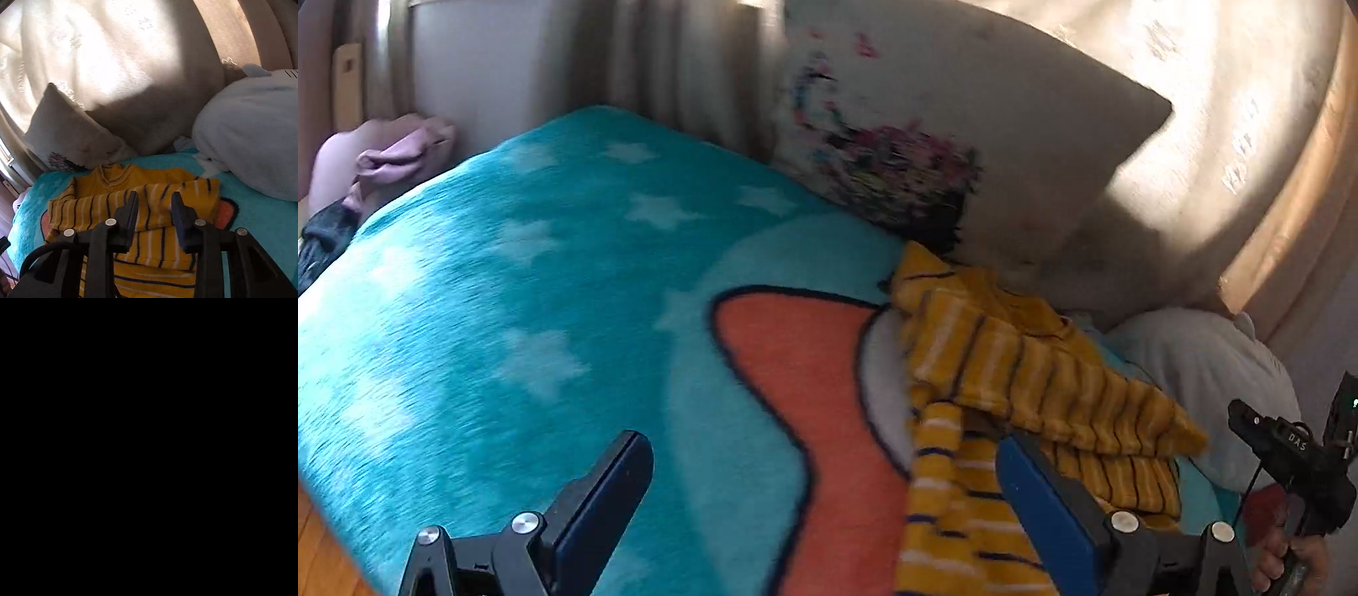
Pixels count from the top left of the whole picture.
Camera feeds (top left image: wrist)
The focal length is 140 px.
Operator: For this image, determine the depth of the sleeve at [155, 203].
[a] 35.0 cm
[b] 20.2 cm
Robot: b
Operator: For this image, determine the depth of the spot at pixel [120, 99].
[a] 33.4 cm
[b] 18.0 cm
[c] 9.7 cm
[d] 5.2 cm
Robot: a
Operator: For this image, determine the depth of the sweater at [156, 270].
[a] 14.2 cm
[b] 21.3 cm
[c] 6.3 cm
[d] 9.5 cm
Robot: a
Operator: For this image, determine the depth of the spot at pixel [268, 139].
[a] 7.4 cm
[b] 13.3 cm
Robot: b
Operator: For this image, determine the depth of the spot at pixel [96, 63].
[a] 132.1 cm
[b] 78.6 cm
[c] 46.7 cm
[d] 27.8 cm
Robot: d
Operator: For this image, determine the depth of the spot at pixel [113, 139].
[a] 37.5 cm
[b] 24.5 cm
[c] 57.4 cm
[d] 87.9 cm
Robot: a
